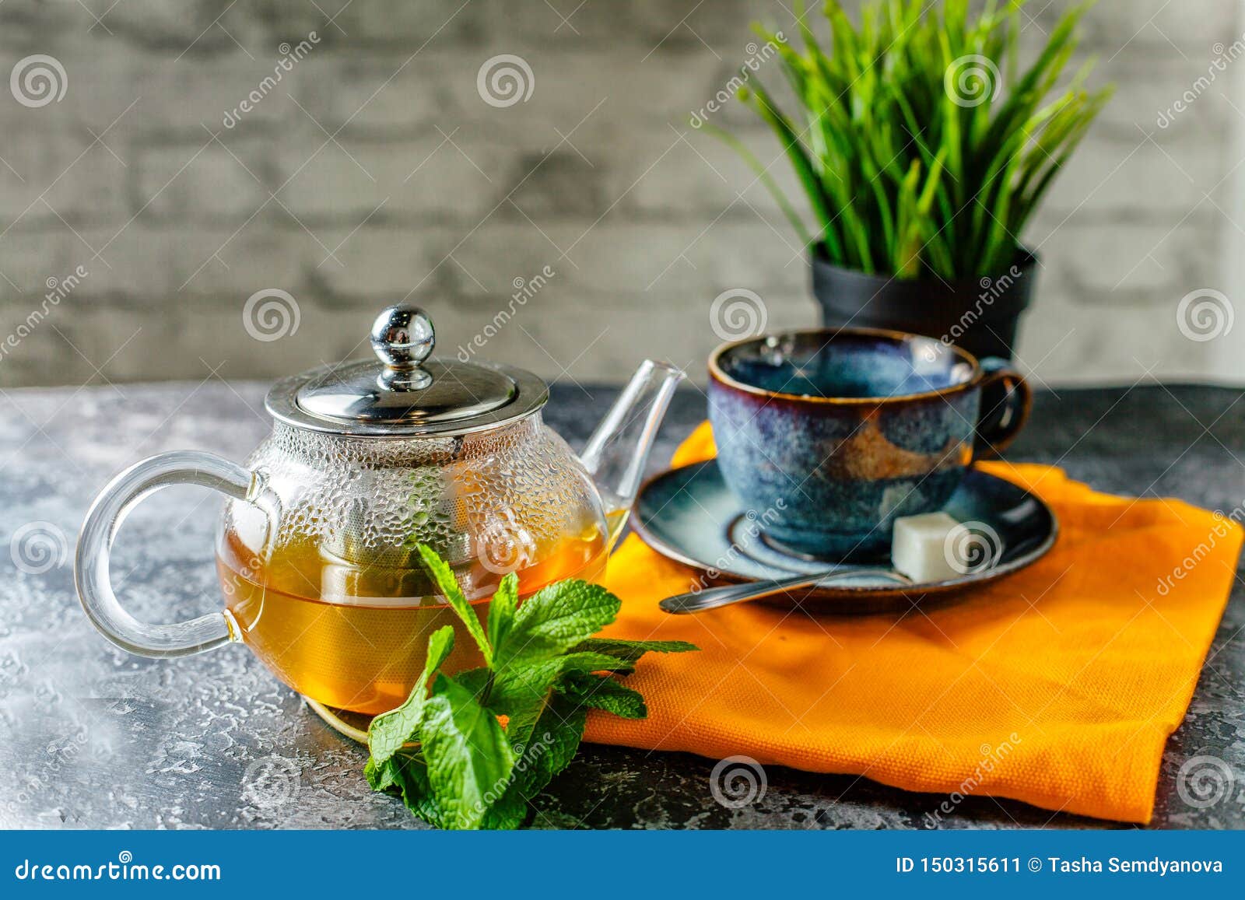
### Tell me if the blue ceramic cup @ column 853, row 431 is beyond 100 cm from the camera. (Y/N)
N

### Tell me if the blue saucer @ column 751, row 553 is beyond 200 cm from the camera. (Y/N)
N

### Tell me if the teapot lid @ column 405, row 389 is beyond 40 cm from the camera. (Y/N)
Y

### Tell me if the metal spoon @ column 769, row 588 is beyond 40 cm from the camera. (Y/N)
Y

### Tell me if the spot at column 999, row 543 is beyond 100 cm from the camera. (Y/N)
N

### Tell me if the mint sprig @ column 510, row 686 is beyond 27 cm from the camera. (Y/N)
Y

